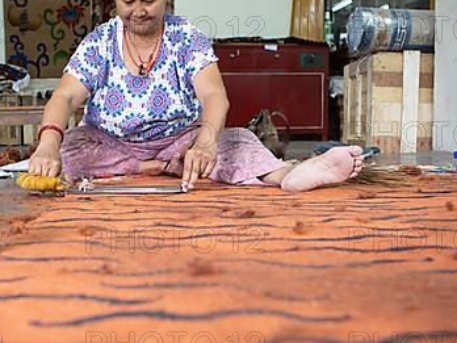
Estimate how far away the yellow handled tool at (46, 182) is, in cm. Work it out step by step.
Edge pixels: (16, 180), (68, 187)
Actual size parallel to the image plane ≈ 14.6 cm
Size in pixels = sqrt((68 - 16)^2 + (187 - 180)^2) = 52 px
Focal length ≈ 690 px
Distance from the camera = focal length * actual size / size in pixels = 690 * 14.6 / 52 = 193.7 cm
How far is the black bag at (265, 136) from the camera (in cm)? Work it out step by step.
Edge pixels: (249, 121), (284, 158)
Actual size parallel to the image plane ≈ 23.1 cm
Size in pixels = sqrt((284 - 249)^2 + (158 - 121)^2) = 51 px
Distance from the camera = focal length * actual size / size in pixels = 690 * 23.1 / 51 = 312.5 cm
